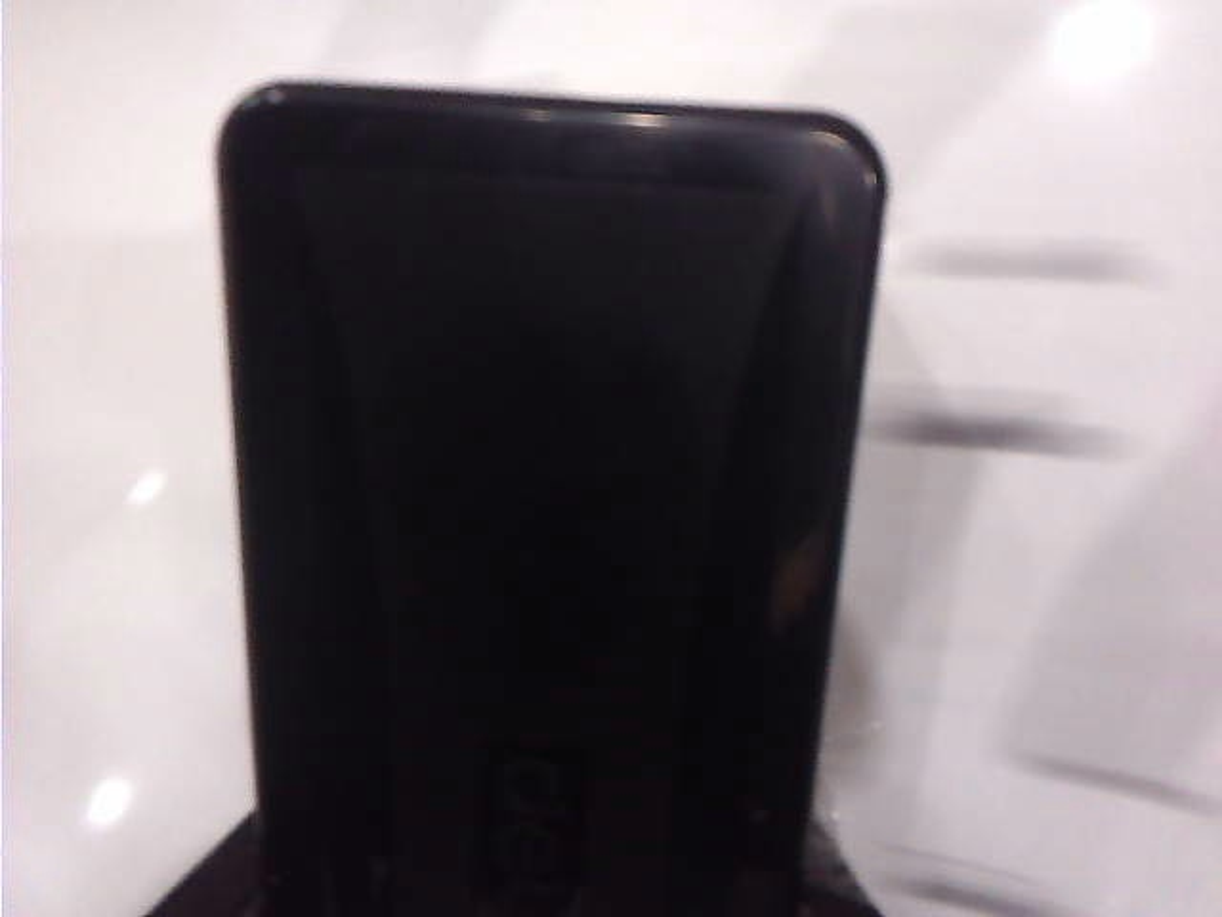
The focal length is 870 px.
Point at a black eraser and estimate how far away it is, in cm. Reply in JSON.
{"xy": [545, 497], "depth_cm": 7.6}
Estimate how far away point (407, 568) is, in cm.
7.7
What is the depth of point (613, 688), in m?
0.080
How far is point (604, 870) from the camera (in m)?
0.084
